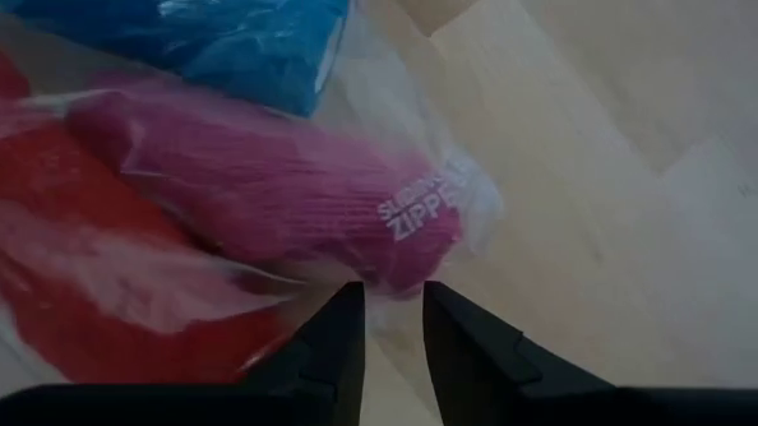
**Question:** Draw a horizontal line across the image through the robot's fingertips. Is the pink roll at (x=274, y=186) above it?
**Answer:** Yes.

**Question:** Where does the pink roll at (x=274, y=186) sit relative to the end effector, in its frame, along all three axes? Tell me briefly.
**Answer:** That's 0.032 m left, 0.027 m up and 0.012 m forward.

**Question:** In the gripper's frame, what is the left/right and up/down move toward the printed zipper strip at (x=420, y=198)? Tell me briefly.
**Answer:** 0.007 m right and 0.024 m up should do it.

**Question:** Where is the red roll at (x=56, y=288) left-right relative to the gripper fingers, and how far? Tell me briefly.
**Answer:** It comes to 0.090 m left.

